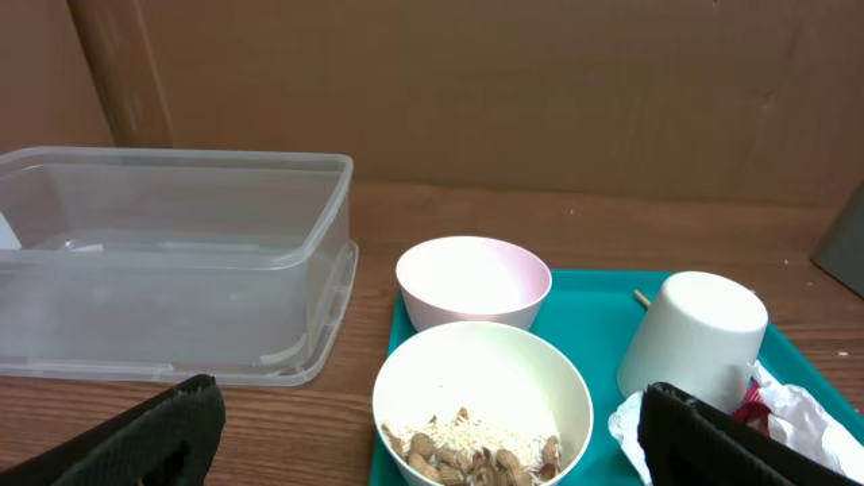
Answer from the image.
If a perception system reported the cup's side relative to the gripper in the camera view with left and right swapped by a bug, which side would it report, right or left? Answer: Left.
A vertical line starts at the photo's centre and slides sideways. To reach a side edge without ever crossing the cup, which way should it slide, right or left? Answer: Left.
